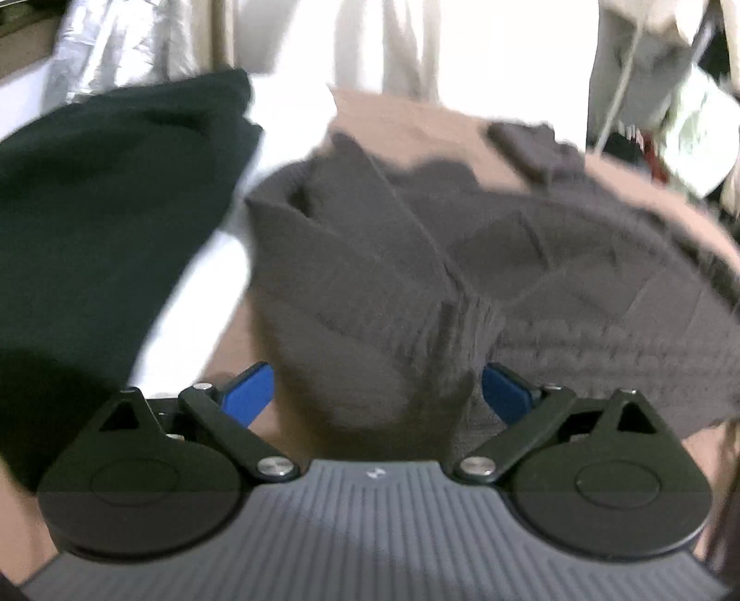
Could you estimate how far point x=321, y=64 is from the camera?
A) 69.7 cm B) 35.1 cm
A)

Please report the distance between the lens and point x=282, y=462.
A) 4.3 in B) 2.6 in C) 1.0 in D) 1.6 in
B)

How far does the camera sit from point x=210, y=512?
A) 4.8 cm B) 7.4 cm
A)

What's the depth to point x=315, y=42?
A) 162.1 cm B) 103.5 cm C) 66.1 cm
C)

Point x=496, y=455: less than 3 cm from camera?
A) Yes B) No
B)

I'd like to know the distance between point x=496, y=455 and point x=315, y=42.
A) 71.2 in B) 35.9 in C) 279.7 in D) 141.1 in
B)

